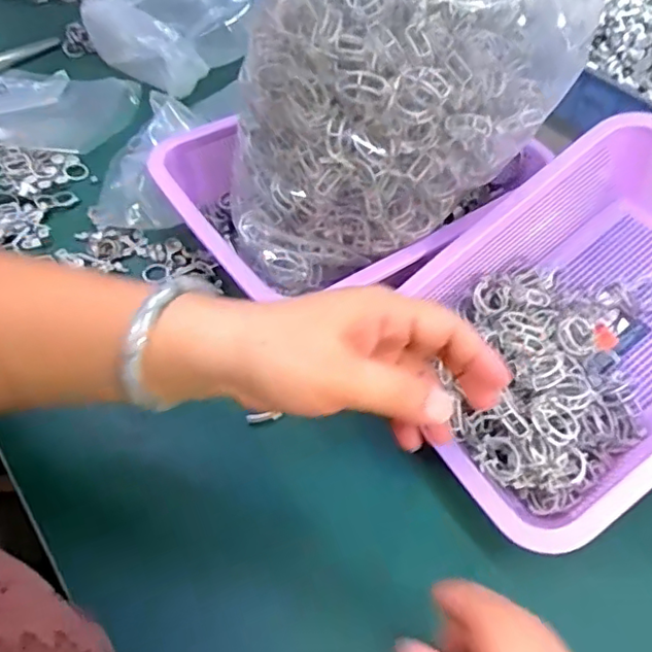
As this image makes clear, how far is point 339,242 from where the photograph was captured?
433mm

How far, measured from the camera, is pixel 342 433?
1.438 ft

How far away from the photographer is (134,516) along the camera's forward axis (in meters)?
0.428

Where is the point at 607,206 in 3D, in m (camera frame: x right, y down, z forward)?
(0.219, -0.093, 0.452)

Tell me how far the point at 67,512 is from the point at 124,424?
61 millimetres

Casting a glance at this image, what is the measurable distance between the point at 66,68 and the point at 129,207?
0.245 m

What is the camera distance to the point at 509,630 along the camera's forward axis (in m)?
0.237

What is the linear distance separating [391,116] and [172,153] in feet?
0.762

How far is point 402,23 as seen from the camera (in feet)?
1.049

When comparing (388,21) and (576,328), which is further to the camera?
(576,328)

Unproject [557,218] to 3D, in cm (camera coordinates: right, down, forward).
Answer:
(17.5, -8.1, 44.2)

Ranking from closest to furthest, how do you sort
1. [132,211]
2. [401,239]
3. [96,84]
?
[401,239]
[132,211]
[96,84]

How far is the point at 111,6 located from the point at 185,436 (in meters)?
0.455

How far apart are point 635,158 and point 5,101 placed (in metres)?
0.602

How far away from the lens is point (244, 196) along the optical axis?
45.6cm

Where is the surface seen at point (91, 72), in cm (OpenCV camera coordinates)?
(-25.4, -27.7, 66.1)

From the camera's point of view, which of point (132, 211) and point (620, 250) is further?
point (132, 211)

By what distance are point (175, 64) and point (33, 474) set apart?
42.5 cm

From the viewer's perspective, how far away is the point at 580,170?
422 mm

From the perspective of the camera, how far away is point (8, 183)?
567mm

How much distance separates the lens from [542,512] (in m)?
0.364

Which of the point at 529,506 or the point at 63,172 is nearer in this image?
the point at 529,506

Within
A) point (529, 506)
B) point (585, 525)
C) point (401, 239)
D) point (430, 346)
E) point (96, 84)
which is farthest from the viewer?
point (96, 84)
